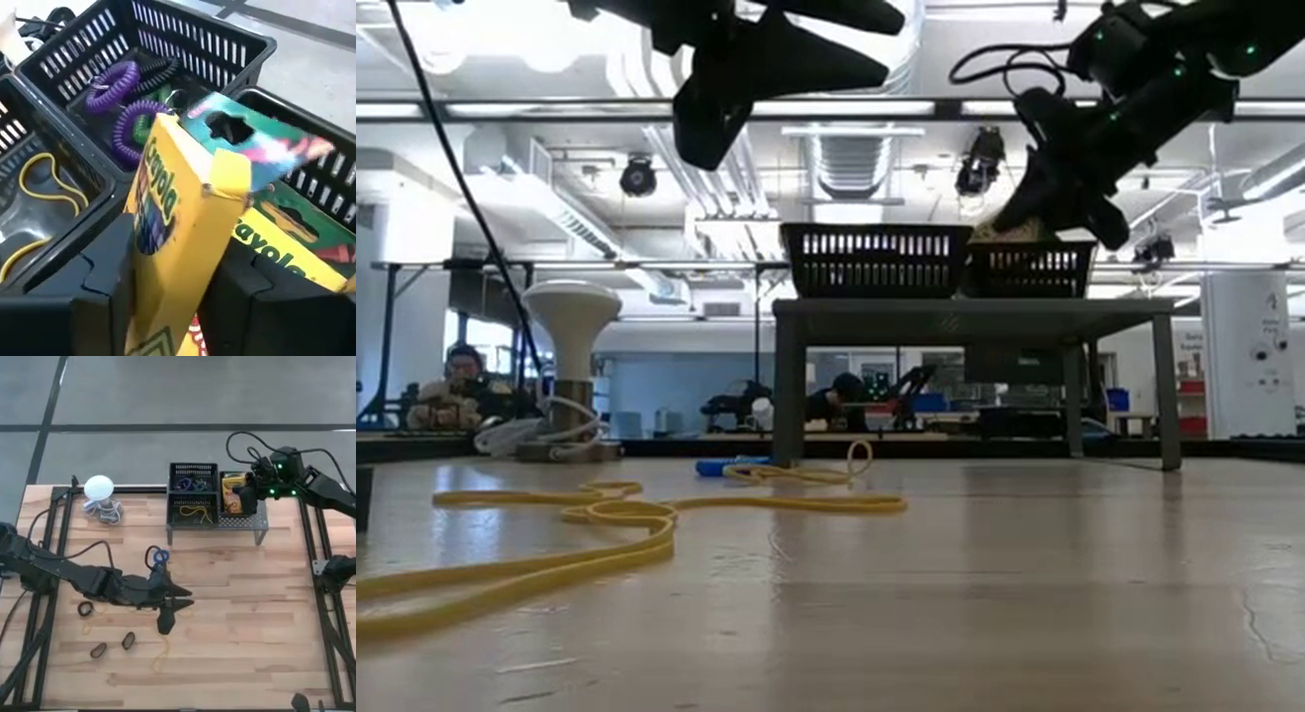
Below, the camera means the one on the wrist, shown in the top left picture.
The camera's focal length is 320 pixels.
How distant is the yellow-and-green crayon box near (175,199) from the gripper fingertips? roughly 3.8 cm
